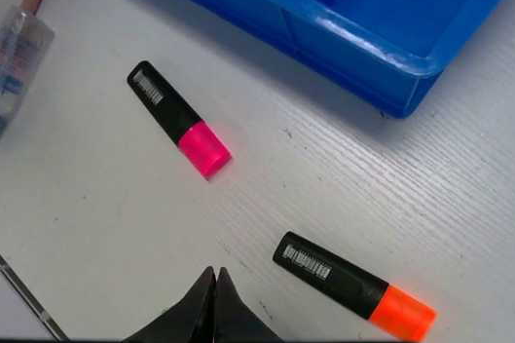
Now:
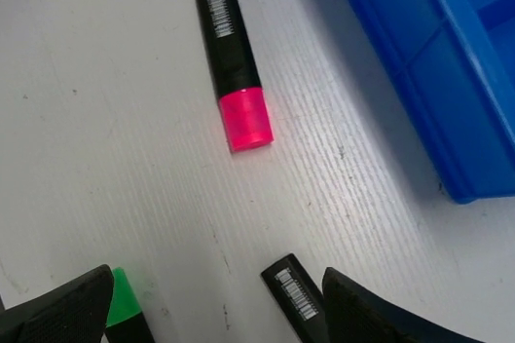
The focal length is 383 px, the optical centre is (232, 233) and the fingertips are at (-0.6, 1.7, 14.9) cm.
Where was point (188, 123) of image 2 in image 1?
[167, 175]
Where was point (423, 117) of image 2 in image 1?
[332, 71]
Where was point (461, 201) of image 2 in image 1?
[404, 115]
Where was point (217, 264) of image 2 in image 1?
[238, 270]
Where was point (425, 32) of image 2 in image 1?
[279, 15]
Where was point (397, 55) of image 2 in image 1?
[284, 39]
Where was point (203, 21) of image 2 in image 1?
[143, 100]
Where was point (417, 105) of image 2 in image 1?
[323, 65]
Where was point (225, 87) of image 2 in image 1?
[177, 134]
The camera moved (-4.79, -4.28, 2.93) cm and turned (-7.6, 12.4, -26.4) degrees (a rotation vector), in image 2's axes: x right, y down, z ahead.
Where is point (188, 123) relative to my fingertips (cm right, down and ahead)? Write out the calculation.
Same point in image 1: (167, 175)
Lens distortion: small
Without the rotation = (167, 175) rotated by (7.6, -12.4, 26.4) degrees = (125, 73)
Parallax in x = 125 − 188 = -63 px
Pixels from centre = 125 − 232 = -107 px
Depth = (focal length × move right − pixels from centre × move ahead) / parallax = (383 × (-4.79) − (-107) × 2.93) / (-63) = (-1834.57 − (-313.51)) / (-63) = -1521.06 / (-63) = 24.1 cm
Right of the camera = (x − centre x) × depth / focal length = (188 − 232) × 24.1 / 383 = -2.8 cm
Down from the camera = (y − centre y) × depth / focal length = (123 − 233) × 24.1 / 383 = -6.9 cm
Offset = (right, down, depth) − fingertips = (-2.8, -6.9, 24.1) − (-0.6, 1.7, 14.9) = (-2.2, -8.6, 9.2) cm
Between the fingers? no
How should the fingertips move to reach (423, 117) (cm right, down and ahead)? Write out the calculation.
Same point in image 1: (332, 71)
Lens distortion: small
Without the rotation = (332, 71) rotated by (7.6, -12.4, 26.4) degrees = (325, 64)
Parallax in x = 325 − 423 = -98 px
Pixels from centre = 325 − 232 = 93 px
Depth = (focal length × move right − pixels from centre × move ahead) / parallax = (383 × (-4.79) − 93 × 2.93) / (-98) = (-1834.57 − 272.49) / (-98) = -2107.06 / (-98) = 21.5 cm
Right of the camera ≈ 10.9 cm
Down from the camera ≈ -6.6 cm
Offset = (right, down, depth) − fingertips = (10.9, -6.6, 21.5) − (-0.6, 1.7, 14.9) = (11.5, -8.3, 6.6) cm
Between the fingers? no
